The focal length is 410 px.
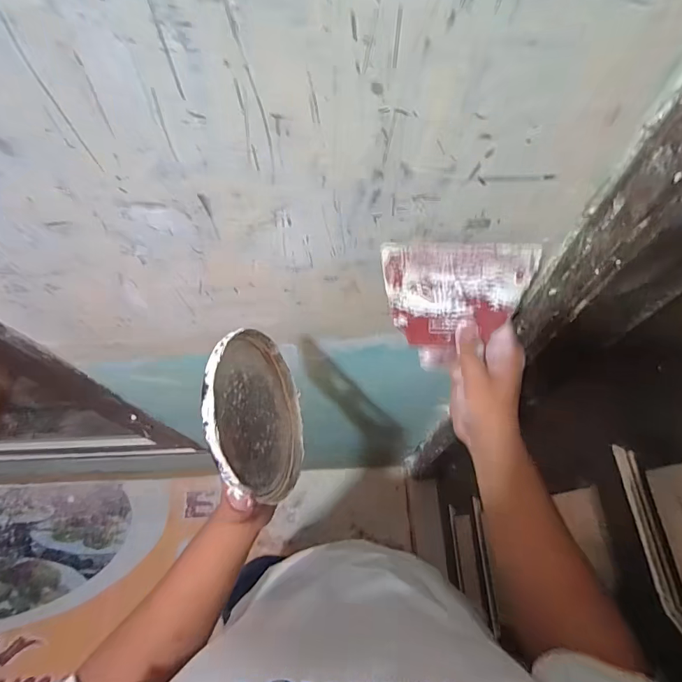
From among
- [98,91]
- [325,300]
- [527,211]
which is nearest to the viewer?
[98,91]

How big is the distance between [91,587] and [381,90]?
1623 mm

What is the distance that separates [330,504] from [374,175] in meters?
1.301

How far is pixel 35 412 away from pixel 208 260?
5.409 ft

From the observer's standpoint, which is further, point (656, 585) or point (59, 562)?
point (59, 562)

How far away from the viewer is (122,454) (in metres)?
1.413

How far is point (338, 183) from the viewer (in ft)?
0.972

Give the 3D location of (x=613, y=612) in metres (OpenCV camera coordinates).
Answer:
(0.237, 0.236, 0.359)

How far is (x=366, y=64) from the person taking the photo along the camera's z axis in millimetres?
223

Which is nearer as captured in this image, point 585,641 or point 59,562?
point 585,641

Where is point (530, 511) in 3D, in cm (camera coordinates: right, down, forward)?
(16.7, 15.1, 36.6)

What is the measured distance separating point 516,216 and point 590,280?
0.081 metres

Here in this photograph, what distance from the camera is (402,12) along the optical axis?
20.1 centimetres

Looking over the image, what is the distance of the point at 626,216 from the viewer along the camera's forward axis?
0.935 ft

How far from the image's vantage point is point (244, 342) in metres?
0.379

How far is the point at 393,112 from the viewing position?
247 millimetres

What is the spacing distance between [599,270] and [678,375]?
5.09 inches

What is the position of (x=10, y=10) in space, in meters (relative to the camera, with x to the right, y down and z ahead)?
(-0.156, -0.156, 0.194)

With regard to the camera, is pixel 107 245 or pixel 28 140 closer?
pixel 28 140

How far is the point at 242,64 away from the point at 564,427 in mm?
534

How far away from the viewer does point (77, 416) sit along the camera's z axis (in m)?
1.488

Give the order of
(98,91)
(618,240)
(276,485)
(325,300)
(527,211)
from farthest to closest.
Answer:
1. (325,300)
2. (276,485)
3. (527,211)
4. (618,240)
5. (98,91)

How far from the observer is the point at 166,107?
0.791ft
